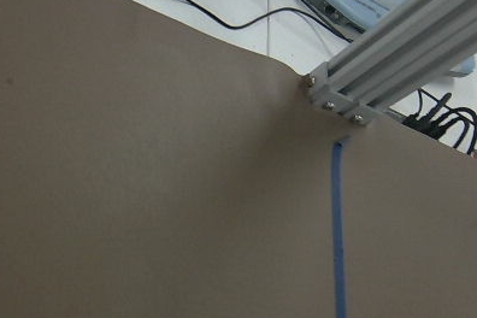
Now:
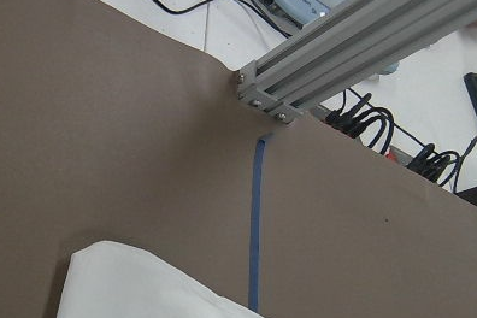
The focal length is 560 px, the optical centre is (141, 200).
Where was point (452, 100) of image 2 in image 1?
out of view
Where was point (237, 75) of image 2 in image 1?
[308, 78]
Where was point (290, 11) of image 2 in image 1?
[354, 18]
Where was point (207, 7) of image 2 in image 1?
[267, 21]
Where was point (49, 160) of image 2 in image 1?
[121, 170]
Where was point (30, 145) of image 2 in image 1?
[101, 155]
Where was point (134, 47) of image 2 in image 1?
[198, 56]
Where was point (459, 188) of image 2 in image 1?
out of view
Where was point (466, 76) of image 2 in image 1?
out of view
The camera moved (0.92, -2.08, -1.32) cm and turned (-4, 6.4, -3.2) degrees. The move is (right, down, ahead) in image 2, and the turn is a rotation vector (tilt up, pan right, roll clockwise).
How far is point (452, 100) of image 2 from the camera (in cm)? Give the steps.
In image 1: out of view, so can't triangulate
Estimated depth ≈ 100.4 cm
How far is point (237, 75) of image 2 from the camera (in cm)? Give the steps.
In image 1: (308, 78)
Lens distortion: small
Without the rotation = (308, 78) rotated by (4, -6.4, 3.2) degrees = (252, 48)
Shift in y = 48 - 75 = -27 px
Pixels from centre = 48 - 200 = -152 px
Depth = (focal length · move down - pixels from centre · move ahead) / shift = (560 · (-2.08) - (-152) · (-1.32)) / (-27) = (-1164.8 - 200.64) / (-27) = -1365.44 / (-27) = 50.6 cm
